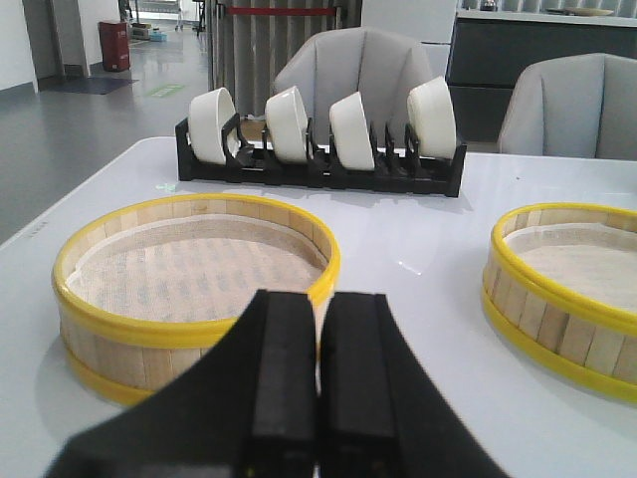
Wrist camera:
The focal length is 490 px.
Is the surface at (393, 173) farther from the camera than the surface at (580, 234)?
Yes

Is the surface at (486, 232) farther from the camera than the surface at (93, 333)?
Yes

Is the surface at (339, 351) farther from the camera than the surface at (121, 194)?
No

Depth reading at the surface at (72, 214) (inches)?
23.1

